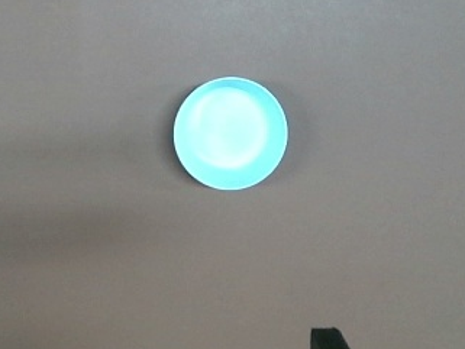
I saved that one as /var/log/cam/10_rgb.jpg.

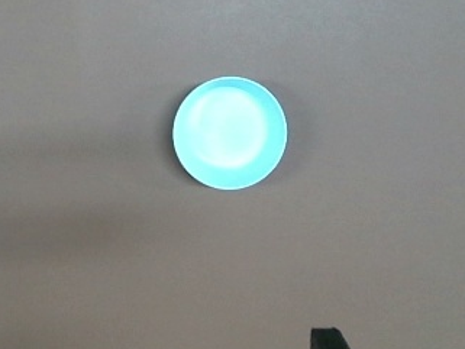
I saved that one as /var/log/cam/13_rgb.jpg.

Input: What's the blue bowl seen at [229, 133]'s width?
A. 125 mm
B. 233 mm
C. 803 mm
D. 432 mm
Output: A
